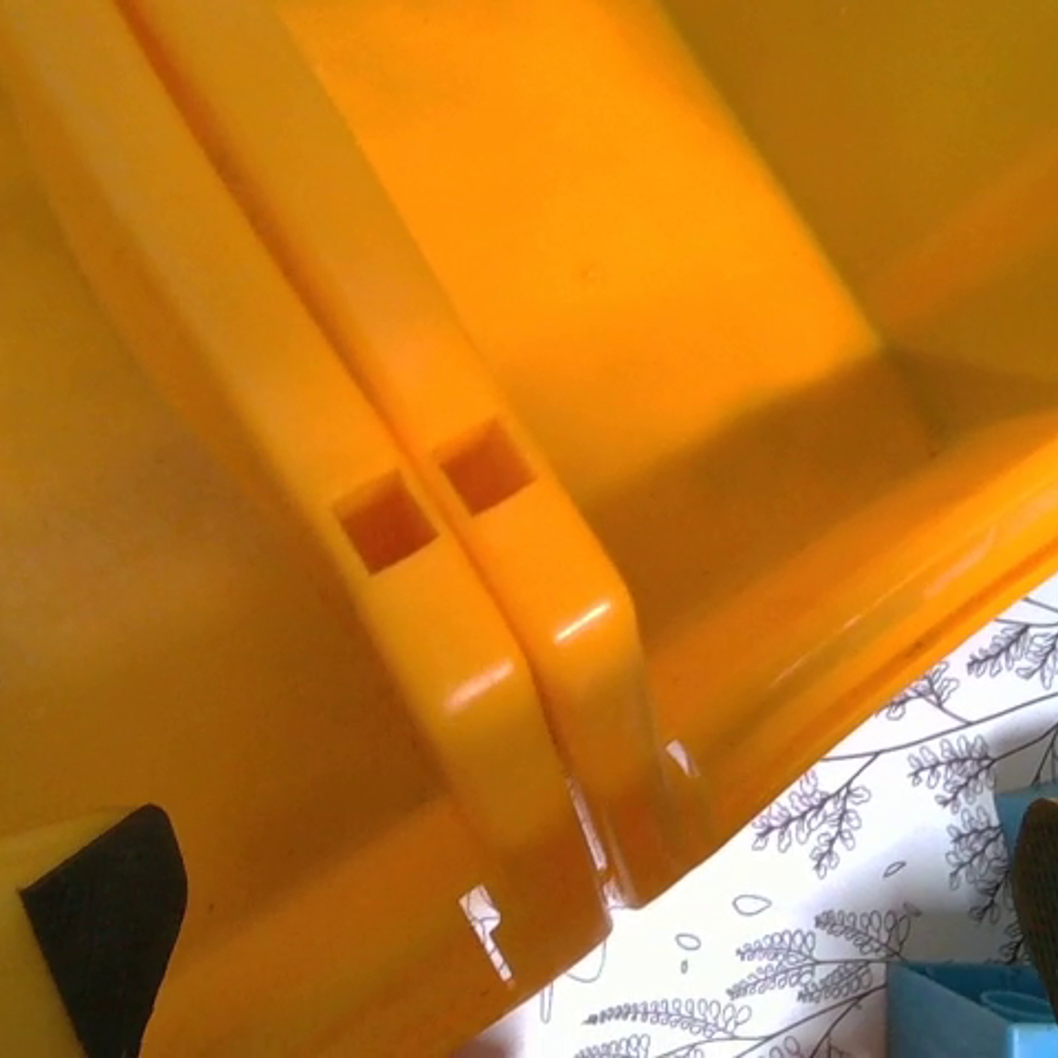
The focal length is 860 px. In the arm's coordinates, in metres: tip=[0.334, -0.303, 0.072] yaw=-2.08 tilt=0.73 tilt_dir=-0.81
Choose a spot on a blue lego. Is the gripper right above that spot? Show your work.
Blue lego: at (1012, 1003)
Spot straight below the gripper: (594, 844)
Offset right in the picture ≈ 0.077 m
Offset up in the picture ≈ -0.031 m
Picture right, in the arm's axes = (cos(yaw), sin(yaw)) = (cos(-2.08), sin(-2.08)) = (-0.487, -0.873)
Picture up, in the arm's axes = (-sin(yaw), cos(yaw)) = (0.873, -0.487)
Move = offset right * picture right + offset up * picture up = 0.077 * (-0.487, -0.873) + (-0.031) * (0.873, -0.487) = (-0.065, -0.052) m
New position = tip + move = (0.334, -0.303) + (-0.065, -0.052) = (0.269, -0.355) m
Length of the move = sqrt((-0.065)^2 + (-0.052)^2) = 0.083 m
Lined up (within 0.02 m)? 0.083 >= 0.02, so no
